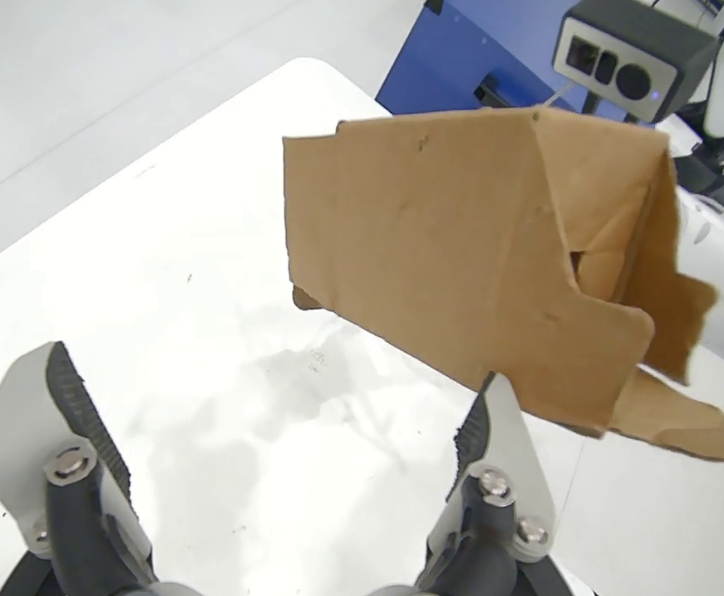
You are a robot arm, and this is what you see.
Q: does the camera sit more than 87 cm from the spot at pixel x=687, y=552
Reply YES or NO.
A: YES.
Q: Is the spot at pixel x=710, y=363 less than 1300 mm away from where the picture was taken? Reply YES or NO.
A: NO.
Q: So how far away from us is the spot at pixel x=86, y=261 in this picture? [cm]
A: It's roughly 37.3 cm from the lens.
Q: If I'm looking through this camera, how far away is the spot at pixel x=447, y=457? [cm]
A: 45.1 cm.
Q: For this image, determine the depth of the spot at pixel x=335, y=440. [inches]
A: Looks like 15.9 in.
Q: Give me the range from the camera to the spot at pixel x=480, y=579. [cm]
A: 6.5 cm, roughly.
